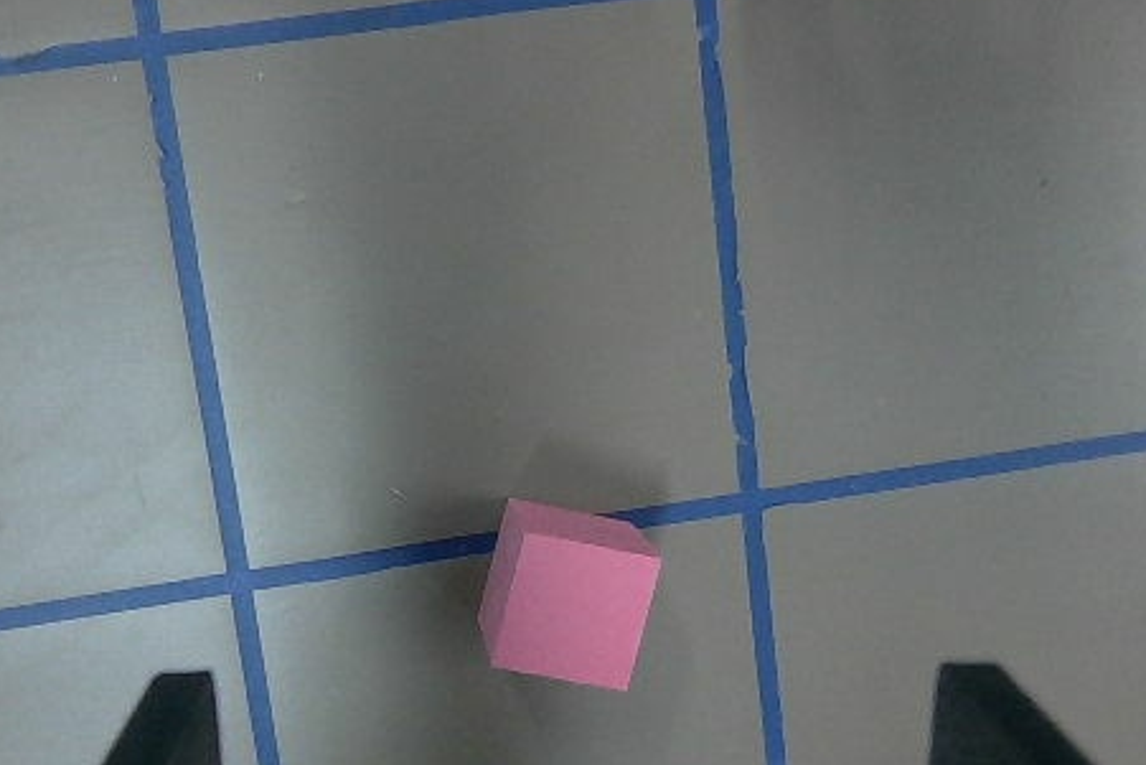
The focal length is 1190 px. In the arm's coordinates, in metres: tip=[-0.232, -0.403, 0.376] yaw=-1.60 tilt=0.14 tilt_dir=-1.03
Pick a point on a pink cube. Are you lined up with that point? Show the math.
Pink cube: pixel (573, 573)
Where the gripper would land: (432, 381)
Error right in the picture ≈ 0.053 m
Error up in the picture ≈ -0.073 m
Picture right, in the arm's axes = (cos(yaw), sin(yaw)) = (cos(-1.60), sin(-1.60)) = (-0.029, -1.000)
Picture up, in the arm's axes = (-sin(yaw), cos(yaw)) = (1.000, -0.029)
Move = error right * picture right + error up * picture up = 0.053 * (-0.029, -1.000) + (-0.073) * (1.000, -0.029) = (-0.075, -0.051) m
Target = tip + move = (-0.232, -0.403) + (-0.075, -0.051) = (-0.307, -0.454) m
Distance to move = sqrt((-0.075)^2 + (-0.051)^2) = 0.091 m
Lined up (within 0.02 m)? 0.091 >= 0.02, so no
